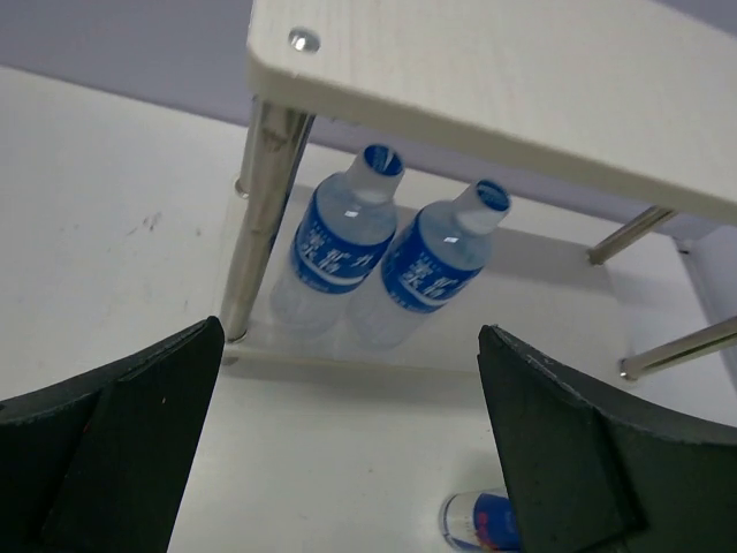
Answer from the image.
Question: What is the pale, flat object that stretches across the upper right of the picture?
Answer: It is the top board of a small shelf unit.

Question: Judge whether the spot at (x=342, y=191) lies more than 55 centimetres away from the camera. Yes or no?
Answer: No.

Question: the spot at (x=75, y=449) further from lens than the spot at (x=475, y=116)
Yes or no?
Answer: No.

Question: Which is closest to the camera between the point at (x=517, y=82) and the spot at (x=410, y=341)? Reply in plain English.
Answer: In the comparison between the point at (x=517, y=82) and the spot at (x=410, y=341), the closer to the camera is the point at (x=517, y=82).

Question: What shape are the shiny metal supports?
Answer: They are straight, round posts, like cylinders.

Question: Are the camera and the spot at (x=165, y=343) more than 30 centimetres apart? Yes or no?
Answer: No.

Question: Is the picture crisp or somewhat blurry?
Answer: The picture is somewhat soft and blurry.

